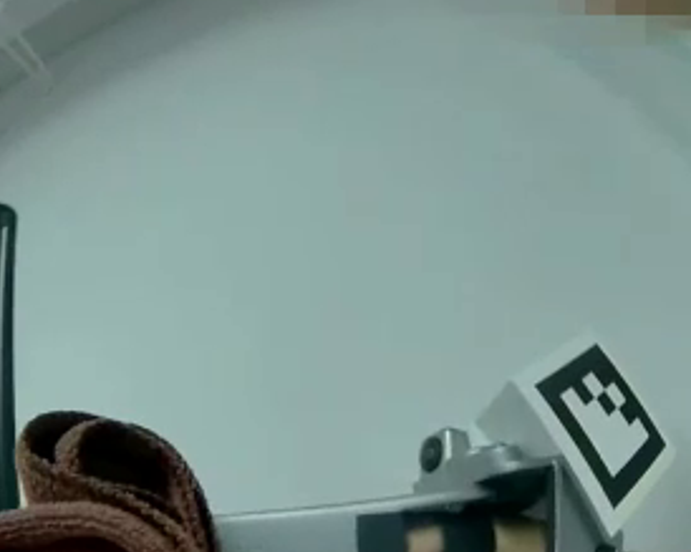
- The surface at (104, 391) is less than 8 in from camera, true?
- no
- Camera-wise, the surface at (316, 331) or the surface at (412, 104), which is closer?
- the surface at (316, 331)
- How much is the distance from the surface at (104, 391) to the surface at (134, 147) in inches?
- roughly 26.5 in
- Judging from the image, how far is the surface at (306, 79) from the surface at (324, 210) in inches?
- roughly 18.3 in
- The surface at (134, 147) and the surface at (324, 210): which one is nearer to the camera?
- the surface at (324, 210)
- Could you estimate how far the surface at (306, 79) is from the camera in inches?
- roughly 38.9 in
